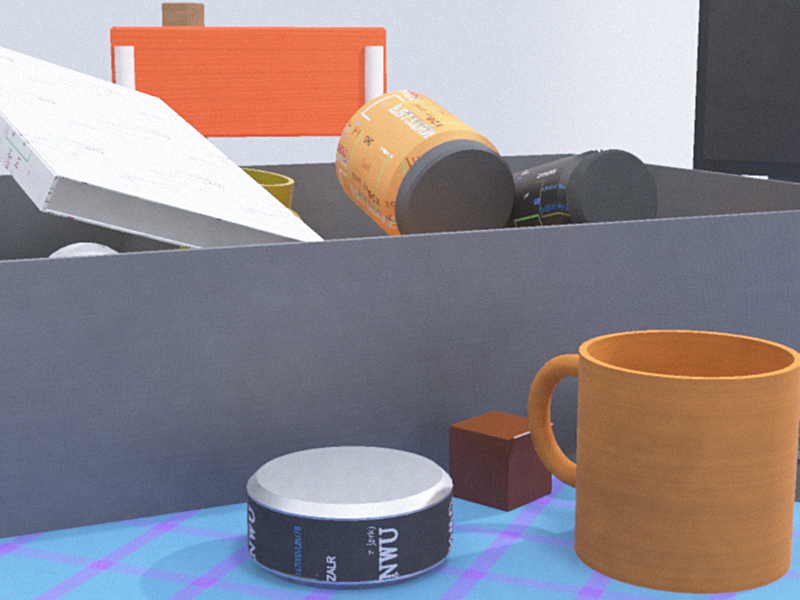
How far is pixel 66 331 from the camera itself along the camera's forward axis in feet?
1.895

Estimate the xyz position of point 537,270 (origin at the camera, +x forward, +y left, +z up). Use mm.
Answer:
(673, -69, 15)

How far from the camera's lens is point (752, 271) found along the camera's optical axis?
0.730 metres

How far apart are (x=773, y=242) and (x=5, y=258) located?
527 millimetres

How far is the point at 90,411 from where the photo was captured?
1.929 feet

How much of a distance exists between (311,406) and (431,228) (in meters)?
0.250

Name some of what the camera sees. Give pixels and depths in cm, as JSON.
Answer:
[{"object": "cube", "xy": [496, 462], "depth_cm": 61.5}, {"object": "jar", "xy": [422, 168], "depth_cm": 83.5}]

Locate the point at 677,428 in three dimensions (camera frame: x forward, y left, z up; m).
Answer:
(0.513, -0.106, -0.049)

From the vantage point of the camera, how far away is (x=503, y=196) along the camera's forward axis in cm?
87.0

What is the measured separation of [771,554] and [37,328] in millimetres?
315

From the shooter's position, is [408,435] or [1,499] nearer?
[1,499]

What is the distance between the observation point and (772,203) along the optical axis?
906mm

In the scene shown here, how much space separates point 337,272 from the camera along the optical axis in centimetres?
62.7

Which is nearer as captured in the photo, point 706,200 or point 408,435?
point 408,435

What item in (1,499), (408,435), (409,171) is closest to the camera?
(1,499)

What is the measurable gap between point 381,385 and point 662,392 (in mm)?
173

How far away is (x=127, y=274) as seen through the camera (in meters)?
0.585

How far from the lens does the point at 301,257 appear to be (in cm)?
61.8
